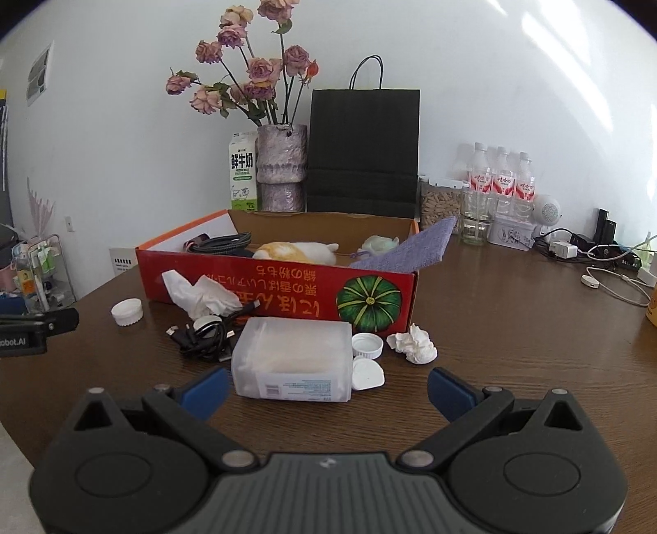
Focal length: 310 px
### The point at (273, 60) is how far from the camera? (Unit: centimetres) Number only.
50.1

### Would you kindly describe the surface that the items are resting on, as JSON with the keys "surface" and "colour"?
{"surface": "table", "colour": "dark brown"}

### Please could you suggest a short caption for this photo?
Gripper facing a cluttered tabletop

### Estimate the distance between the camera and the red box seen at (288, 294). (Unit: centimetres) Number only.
28.9

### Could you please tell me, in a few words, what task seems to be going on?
Possibly tidying items into a box

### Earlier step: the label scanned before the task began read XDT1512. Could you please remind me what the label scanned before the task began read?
XDT1512

